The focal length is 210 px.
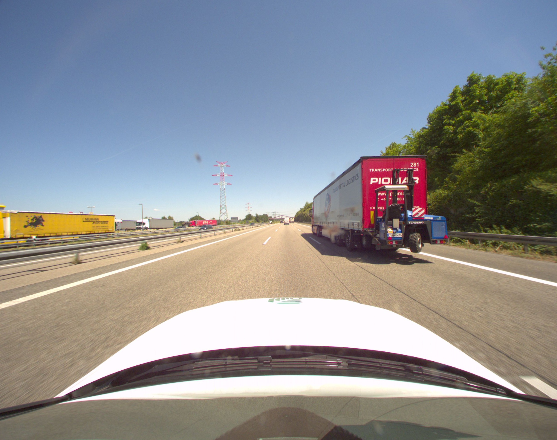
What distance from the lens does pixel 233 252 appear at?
10.2m

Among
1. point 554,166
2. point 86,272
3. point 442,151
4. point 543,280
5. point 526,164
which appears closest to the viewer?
point 543,280

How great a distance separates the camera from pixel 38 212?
968 inches

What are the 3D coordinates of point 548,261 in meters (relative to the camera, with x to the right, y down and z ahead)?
(8.92, 1.43, 7.00)

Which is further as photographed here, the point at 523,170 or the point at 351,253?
the point at 523,170

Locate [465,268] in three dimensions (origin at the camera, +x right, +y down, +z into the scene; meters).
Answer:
(5.58, 1.49, 6.36)

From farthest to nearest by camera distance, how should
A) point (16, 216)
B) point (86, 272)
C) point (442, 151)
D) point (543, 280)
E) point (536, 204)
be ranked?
1. point (16, 216)
2. point (536, 204)
3. point (442, 151)
4. point (86, 272)
5. point (543, 280)

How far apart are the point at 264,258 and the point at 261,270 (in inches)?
88.8

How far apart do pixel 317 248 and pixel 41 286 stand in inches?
408

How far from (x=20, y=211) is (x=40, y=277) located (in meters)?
27.8

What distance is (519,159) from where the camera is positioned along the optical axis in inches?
486

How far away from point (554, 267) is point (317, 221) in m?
14.2

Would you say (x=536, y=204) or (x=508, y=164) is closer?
(x=536, y=204)

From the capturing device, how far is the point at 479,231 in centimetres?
1236

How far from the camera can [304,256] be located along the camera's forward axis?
9.02 m

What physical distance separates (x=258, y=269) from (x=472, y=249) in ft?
33.9

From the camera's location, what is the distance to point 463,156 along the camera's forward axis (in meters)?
15.6

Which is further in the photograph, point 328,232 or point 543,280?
point 328,232

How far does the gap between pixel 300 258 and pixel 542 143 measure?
52.7ft

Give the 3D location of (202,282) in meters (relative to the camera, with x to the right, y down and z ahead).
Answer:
(-2.02, 1.59, 5.29)

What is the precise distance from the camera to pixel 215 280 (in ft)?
17.8

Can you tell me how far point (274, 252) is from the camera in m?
10.1

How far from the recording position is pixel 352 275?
567cm
